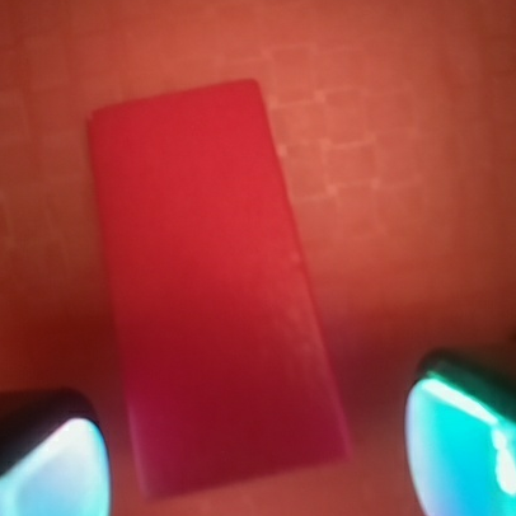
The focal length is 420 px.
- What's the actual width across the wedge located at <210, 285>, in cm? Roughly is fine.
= 3
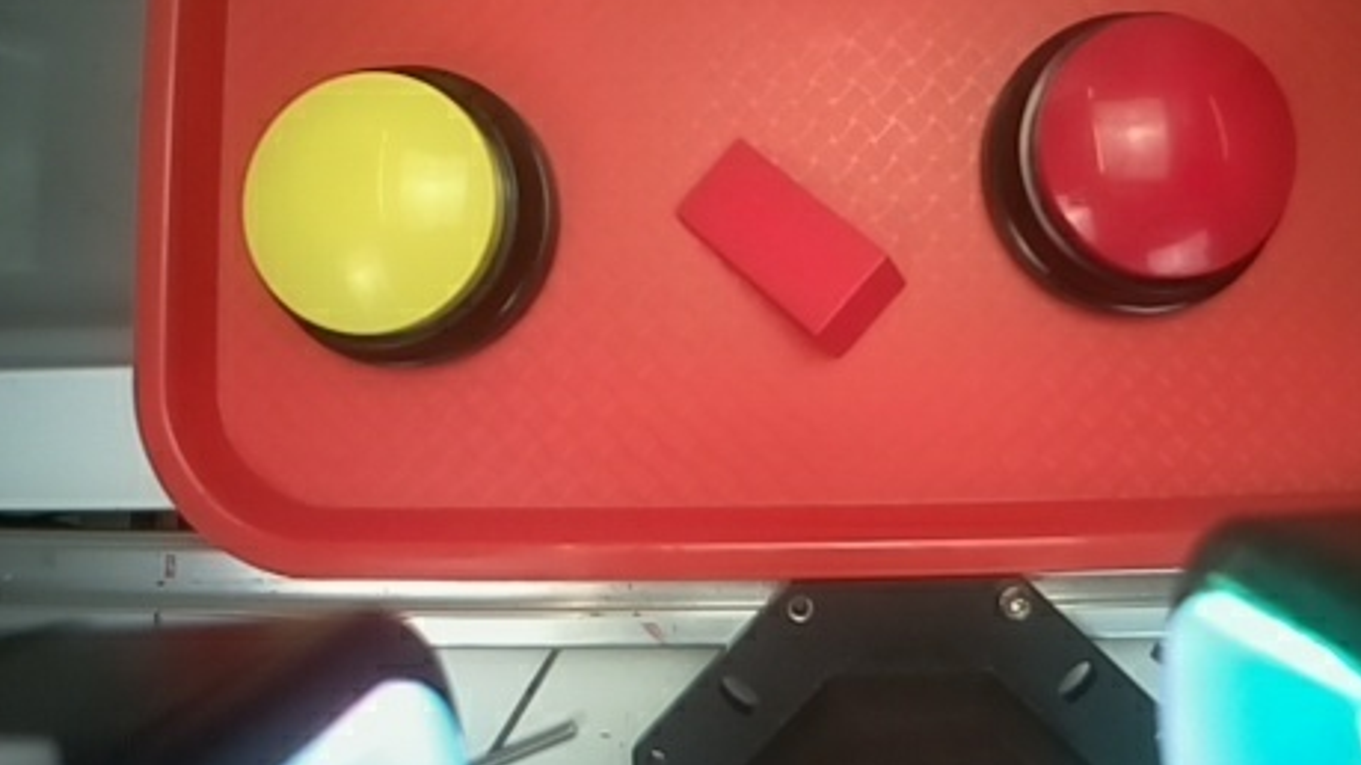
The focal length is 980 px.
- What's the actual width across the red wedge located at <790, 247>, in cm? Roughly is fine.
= 3
